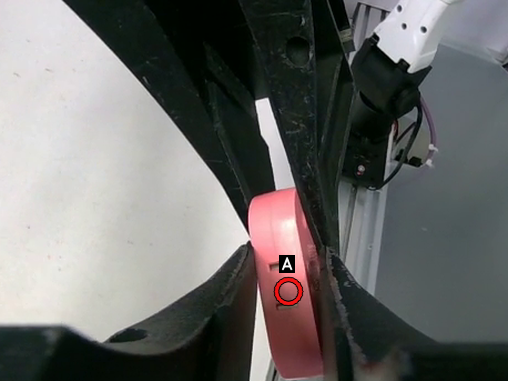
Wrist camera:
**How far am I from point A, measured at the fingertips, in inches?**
0.6 inches.

